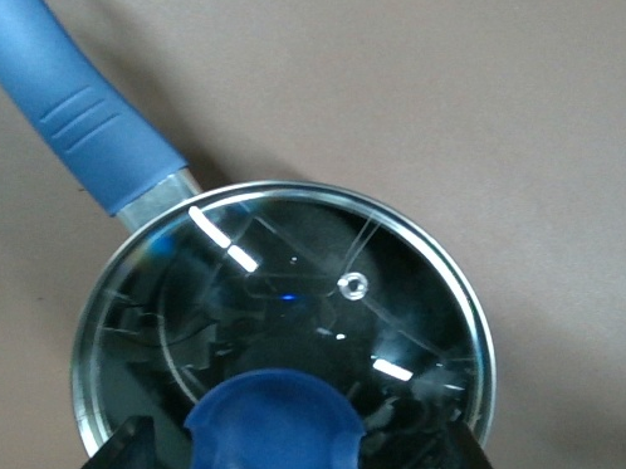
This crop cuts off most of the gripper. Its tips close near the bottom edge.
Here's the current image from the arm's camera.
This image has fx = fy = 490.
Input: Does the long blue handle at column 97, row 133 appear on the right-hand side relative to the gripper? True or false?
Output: False.
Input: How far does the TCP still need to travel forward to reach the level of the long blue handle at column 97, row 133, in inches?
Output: 0.8 inches.
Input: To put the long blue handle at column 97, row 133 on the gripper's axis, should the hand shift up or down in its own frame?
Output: Up.
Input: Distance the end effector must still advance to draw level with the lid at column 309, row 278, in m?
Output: 0.050 meters.
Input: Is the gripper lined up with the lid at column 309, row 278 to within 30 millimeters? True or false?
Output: False.
